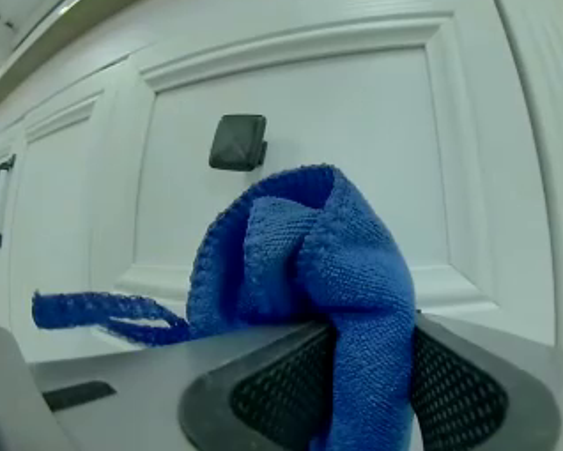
### quick check: the point at column 399, row 142 or the point at column 169, row 108 closer to cam?
point at column 399, row 142

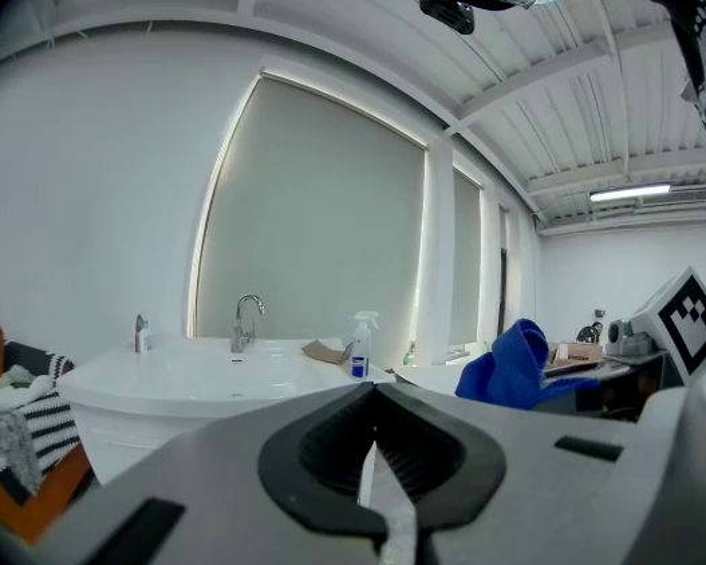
### quick check: the point at column 300, row 221 or the point at column 552, row 251 closer to cam?
point at column 300, row 221

